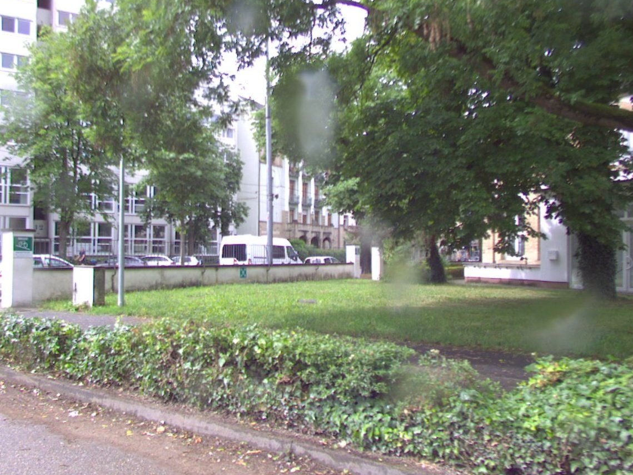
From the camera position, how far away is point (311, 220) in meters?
75.1

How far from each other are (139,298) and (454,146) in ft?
27.2

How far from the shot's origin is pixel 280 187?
229ft

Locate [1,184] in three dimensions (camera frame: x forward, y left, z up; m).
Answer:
(39.95, 23.98, 3.93)

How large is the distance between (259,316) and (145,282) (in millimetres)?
7679

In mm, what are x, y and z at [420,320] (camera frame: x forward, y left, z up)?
(9529, -1725, -1358)

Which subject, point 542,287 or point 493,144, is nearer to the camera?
point 493,144

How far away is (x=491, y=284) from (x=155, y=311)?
1488cm

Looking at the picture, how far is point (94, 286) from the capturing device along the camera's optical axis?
39.1 ft

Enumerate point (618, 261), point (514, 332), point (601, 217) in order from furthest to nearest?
point (618, 261) → point (601, 217) → point (514, 332)

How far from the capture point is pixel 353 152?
14073 mm

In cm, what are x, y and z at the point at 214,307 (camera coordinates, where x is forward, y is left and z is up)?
(1190, 223, -148)

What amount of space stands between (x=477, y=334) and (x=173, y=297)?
8.61 meters

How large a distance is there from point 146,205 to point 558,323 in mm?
40807

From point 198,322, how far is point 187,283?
8354 millimetres

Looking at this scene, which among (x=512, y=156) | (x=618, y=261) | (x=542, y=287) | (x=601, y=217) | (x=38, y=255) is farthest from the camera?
(x=542, y=287)

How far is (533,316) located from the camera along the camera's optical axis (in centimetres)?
978

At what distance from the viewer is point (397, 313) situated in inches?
409

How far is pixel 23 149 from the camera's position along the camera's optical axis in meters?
33.5

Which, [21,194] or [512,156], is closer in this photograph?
[512,156]

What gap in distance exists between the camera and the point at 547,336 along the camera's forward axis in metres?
7.63

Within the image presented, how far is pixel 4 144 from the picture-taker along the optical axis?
3343 cm

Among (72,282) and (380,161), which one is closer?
(380,161)
